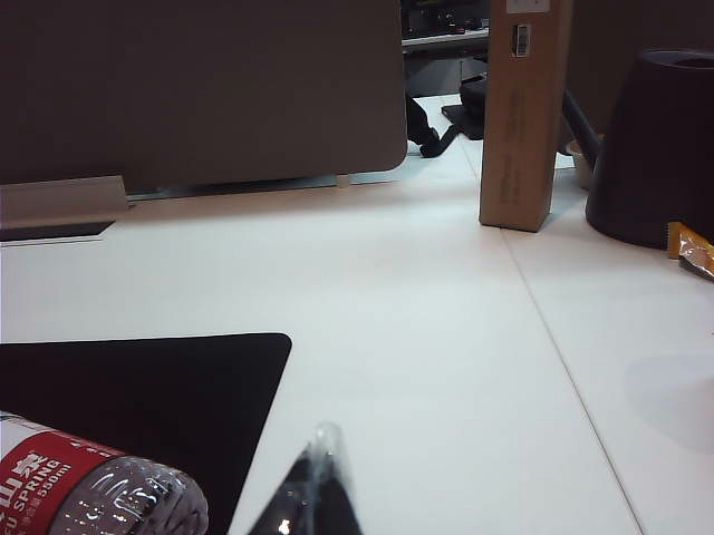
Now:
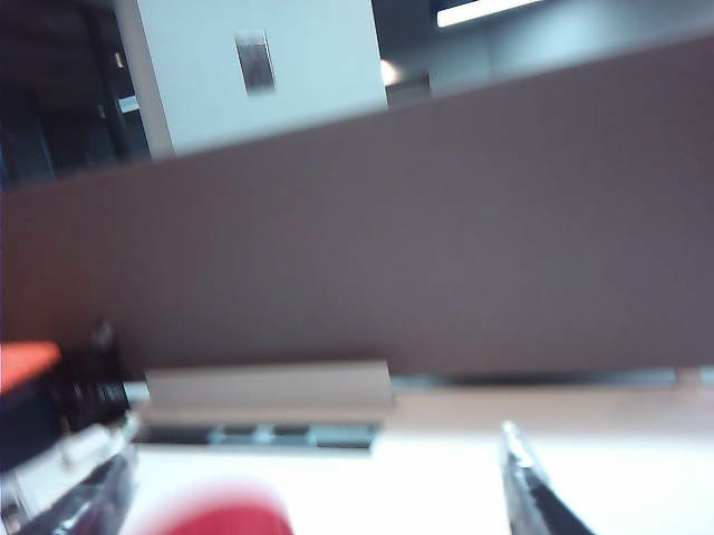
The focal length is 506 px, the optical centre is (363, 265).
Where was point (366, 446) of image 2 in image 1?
[96, 234]
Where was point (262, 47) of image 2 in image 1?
out of view
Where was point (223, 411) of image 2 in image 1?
out of view
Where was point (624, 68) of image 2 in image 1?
out of view
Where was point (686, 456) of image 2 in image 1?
[310, 221]
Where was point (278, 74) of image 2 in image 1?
out of view
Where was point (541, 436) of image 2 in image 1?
[228, 218]
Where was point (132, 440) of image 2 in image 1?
out of view
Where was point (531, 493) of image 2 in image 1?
on the gripper
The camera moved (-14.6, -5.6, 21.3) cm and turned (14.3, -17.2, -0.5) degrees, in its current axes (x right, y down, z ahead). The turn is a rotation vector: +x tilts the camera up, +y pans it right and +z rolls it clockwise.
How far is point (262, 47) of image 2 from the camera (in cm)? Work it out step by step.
Same point in image 1: out of view, so can't triangulate
Estimated depth ~ 218.0 cm
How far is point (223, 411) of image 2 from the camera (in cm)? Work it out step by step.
Same point in image 1: out of view, so can't triangulate
Estimated depth ~ 69.7 cm
